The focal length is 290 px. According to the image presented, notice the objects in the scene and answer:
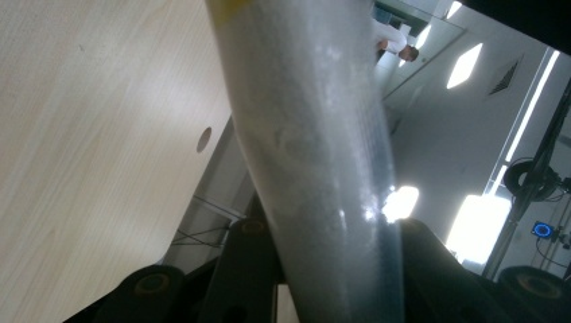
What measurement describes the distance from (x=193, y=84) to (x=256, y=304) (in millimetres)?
354

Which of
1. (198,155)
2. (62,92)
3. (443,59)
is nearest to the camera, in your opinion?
(62,92)

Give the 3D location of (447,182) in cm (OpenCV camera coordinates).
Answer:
(160.0, 20.6, 286.3)

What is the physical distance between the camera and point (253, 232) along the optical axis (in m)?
0.075

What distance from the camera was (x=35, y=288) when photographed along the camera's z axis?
27.3 centimetres

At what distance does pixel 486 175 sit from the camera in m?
2.480

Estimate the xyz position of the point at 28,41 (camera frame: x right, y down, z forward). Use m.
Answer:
(-0.142, -0.067, 0.162)

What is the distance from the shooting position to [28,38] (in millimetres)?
161

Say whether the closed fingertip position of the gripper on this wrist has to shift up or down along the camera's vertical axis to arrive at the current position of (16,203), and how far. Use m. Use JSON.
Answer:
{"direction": "down", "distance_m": 0.024}

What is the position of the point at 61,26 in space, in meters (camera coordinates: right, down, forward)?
(-0.134, -0.081, 0.174)

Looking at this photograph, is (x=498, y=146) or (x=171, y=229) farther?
(x=498, y=146)

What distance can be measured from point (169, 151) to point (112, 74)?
17.3cm

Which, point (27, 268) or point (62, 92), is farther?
point (27, 268)

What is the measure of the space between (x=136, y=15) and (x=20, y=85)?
0.097 meters

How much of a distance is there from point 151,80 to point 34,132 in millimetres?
115

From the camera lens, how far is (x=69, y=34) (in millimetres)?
181

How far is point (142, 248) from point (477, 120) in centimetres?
315.0

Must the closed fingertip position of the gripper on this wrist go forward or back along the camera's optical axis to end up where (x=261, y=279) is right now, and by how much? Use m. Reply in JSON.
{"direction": "back", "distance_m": 0.052}

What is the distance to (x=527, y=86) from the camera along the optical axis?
2456mm

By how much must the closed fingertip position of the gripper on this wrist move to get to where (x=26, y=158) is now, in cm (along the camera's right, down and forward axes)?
(-18.3, -0.9, 8.3)

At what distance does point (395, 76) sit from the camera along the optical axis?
160.14 inches

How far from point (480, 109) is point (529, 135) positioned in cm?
50.3

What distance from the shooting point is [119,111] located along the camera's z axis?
260 millimetres

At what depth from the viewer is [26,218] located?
22.1 cm

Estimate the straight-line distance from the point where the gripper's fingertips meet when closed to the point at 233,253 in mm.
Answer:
52

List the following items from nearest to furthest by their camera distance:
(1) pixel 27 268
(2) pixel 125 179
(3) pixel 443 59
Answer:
1. (1) pixel 27 268
2. (2) pixel 125 179
3. (3) pixel 443 59

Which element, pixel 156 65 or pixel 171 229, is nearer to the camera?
pixel 156 65
